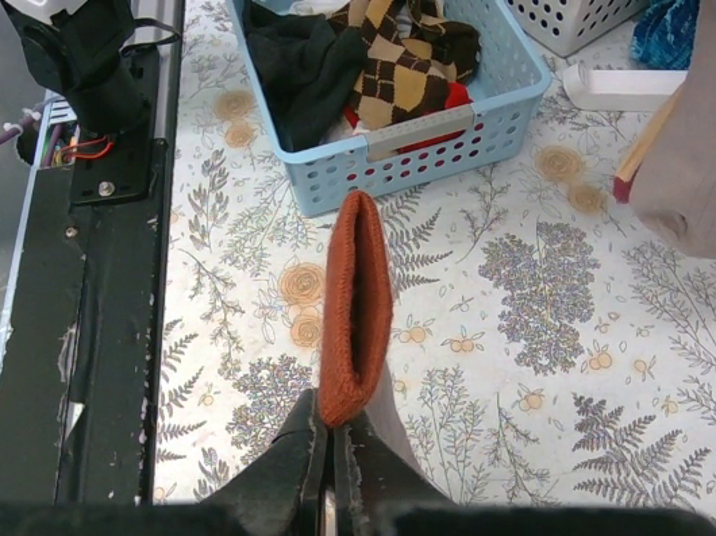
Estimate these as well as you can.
1. How should the cuff at [355, 304] be displaced, using the camera's left/right, up/down and forward/back directions, so that it sits where the small blue basket at [434, 150] is? Round it.
0.07 meters to the right, 0.13 meters up, 0.32 meters forward
2. Can you confirm whether the cuff is wider than 0.04 meters?
no
